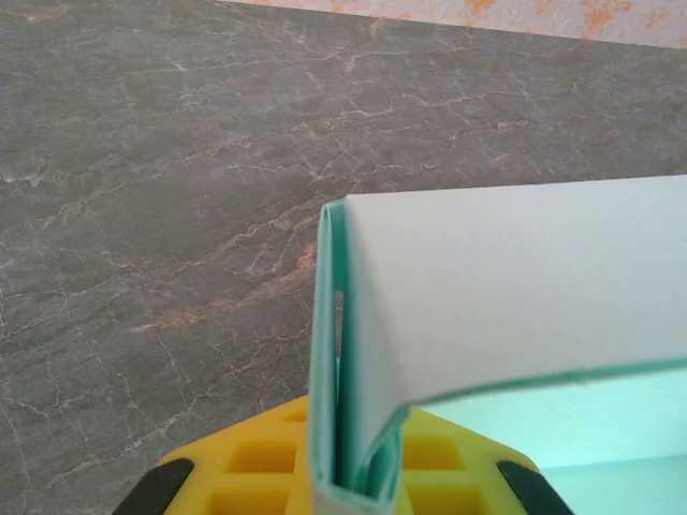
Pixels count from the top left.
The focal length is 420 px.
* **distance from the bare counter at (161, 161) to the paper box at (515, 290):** 24.8 cm
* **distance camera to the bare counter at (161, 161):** 26.8 cm
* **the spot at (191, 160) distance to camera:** 27.3 cm
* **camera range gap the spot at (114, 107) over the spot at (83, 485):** 11.5 cm
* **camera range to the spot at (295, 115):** 31.4 cm
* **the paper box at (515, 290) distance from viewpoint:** 7.8 cm
